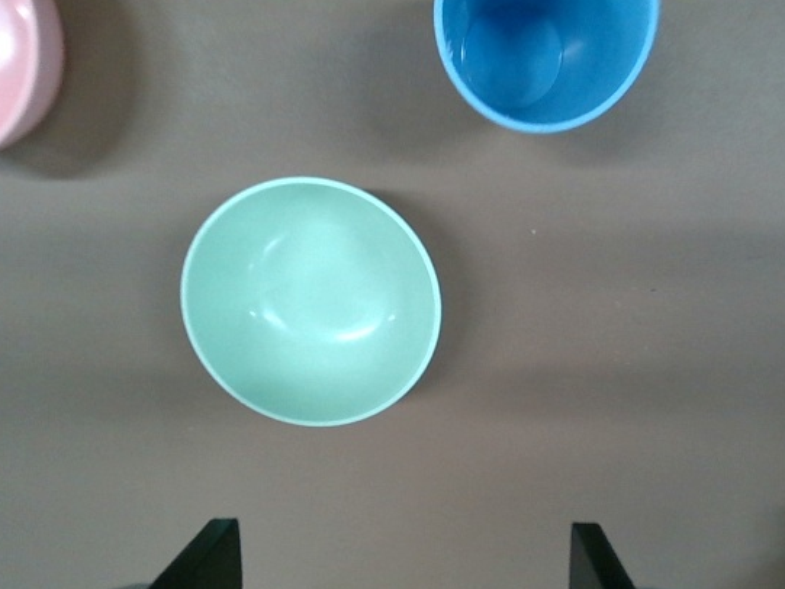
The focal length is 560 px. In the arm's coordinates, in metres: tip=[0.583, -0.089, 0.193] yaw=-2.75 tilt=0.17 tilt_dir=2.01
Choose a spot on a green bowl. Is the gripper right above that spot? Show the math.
Green bowl: pixel (309, 292)
Spot straight below the gripper: (422, 364)
Offset right in the image ≈ -0.069 m
Offset up in the image ≈ 0.030 m
Image right, in the arm's axes = (cos(yaw), sin(yaw)) = (cos(-2.75), sin(-2.75)) = (-0.924, -0.382)
Image up, in the arm's axes = (-sin(yaw), cos(yaw)) = (0.382, -0.924)
Move = offset right × image right + offset up × image up = -0.069 × (-0.924, -0.382) + 0.030 × (0.382, -0.924) = (0.075, -0.001) m
Target = tip + move = (0.583, -0.089) + (0.075, -0.001) = (0.658, -0.090) m
Distance to move = √(0.075² + (-0.001)²) = 0.075 m
Lined up (within 0.02 m)? 0.075 ≥ 0.02, so no
